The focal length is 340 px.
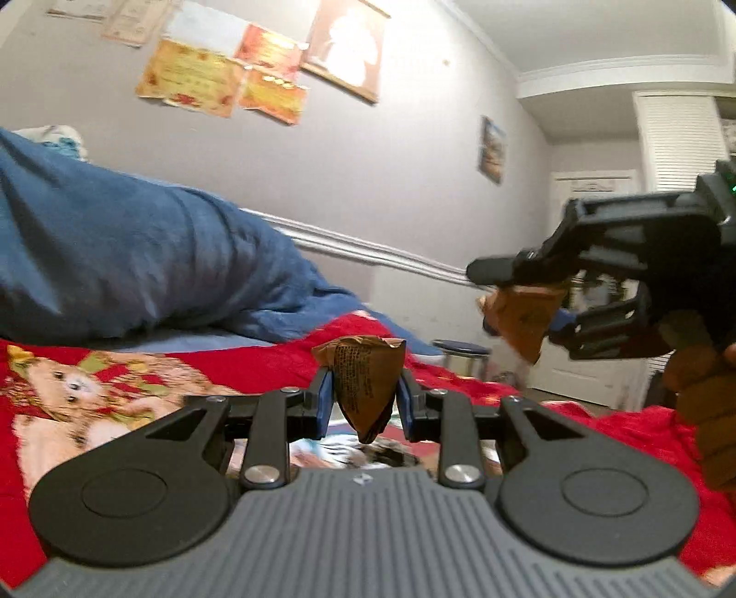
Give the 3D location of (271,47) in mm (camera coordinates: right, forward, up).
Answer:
(-382, 1101, 1004)

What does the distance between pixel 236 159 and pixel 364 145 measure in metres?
0.61

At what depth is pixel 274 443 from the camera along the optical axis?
0.07m

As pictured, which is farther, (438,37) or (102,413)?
(438,37)

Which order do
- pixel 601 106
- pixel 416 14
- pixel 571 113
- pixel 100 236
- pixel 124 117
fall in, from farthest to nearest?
pixel 571 113, pixel 601 106, pixel 416 14, pixel 124 117, pixel 100 236

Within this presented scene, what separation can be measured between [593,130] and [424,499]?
12.018ft

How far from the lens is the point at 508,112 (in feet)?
7.66

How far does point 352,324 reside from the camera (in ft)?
2.56

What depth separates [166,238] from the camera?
1.612 ft

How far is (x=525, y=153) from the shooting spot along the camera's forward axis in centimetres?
253.9

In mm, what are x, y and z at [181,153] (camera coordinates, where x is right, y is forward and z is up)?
(-622, 977, 475)

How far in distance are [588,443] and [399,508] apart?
0.05 metres

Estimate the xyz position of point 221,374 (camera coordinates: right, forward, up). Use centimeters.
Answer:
(-20.6, 45.5, -11.7)

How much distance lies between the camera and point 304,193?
1.31 m

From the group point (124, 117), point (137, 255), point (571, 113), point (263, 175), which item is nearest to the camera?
point (137, 255)

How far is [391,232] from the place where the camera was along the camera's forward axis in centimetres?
161.9

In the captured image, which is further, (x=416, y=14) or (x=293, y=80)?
(x=416, y=14)

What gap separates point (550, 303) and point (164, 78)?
1307 millimetres

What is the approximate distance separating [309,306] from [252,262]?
247 millimetres

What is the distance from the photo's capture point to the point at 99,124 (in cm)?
76.4

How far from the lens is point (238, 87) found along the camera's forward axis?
106.0 cm

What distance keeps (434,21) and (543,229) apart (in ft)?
6.81

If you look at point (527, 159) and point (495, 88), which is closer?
point (495, 88)
